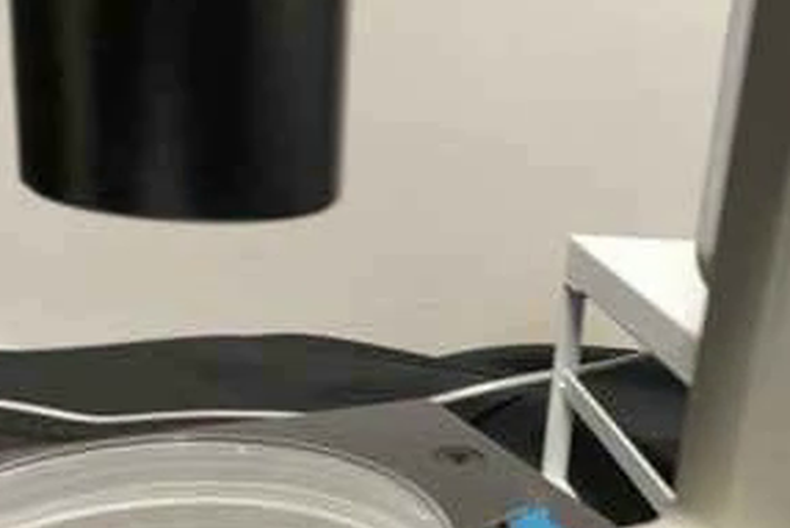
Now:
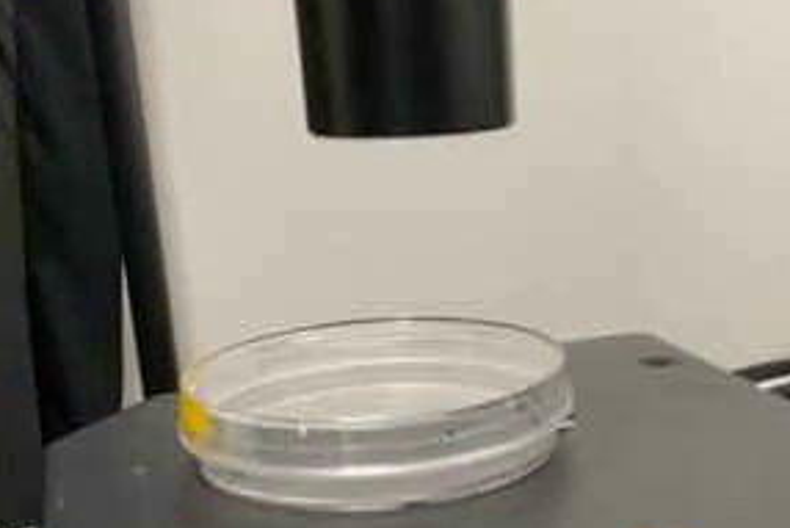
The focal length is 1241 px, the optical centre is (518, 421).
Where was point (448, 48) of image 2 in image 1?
[256, 94]
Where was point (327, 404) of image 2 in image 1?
out of view
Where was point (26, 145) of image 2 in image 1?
out of view
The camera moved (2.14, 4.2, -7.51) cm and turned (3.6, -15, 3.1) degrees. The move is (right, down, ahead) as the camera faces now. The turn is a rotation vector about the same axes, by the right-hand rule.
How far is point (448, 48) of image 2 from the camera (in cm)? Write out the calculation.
Same point in image 1: (256, 94)
Lens distortion: small
Without the rotation = (256, 94) rotated by (-3.6, 15, -3.1) degrees = (571, 188)
Disparity in y = 188 - 48 = 140 px
Pixels from centre = 188 - 421 = -233 px
Depth = (focal length * move down - pixels from centre * move ahead) / disparity = (1241 * 4.2 - (-233) * (-7.51)) / 140 = (5212.2 - 1749.83) / 140 = 3462.37 / 140 = 24.7 cm
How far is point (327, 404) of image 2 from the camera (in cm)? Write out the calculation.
Same point in image 1: out of view, so can't triangulate
Estimated depth: about 29.1 cm
